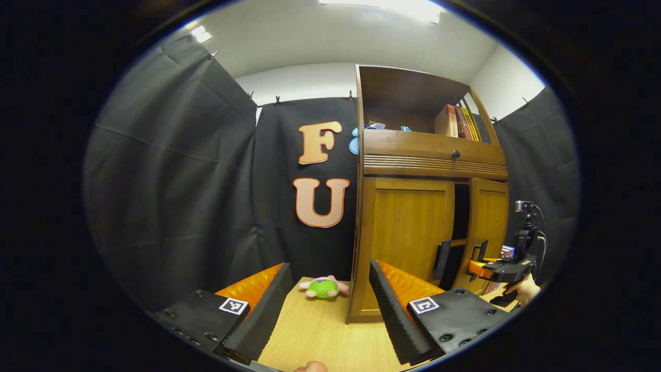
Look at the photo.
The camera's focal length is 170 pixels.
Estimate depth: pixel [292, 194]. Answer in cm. Around 103.6 cm.
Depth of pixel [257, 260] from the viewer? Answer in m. Around 0.849 m.
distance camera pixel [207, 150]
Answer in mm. Around 607 mm.
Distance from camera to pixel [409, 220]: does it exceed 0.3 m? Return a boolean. True
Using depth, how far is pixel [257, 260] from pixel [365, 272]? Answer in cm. Around 73.1 cm.
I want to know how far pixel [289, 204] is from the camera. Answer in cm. Around 103.1 cm.
